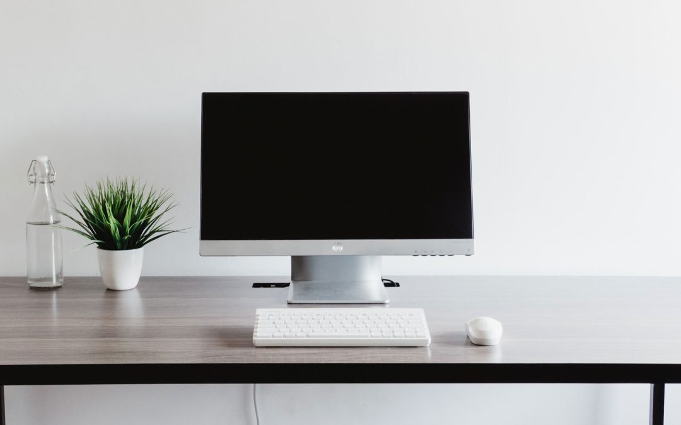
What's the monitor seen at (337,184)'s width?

1.7 feet.

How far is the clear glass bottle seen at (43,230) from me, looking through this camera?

5.6 feet.

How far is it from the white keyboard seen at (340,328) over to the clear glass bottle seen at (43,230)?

2.2 feet.

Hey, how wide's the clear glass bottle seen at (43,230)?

0.2 feet.

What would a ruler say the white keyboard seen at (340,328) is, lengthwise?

0.9 feet.

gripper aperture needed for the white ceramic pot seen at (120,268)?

0.3 feet.

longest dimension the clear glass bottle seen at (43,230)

0.9 feet.

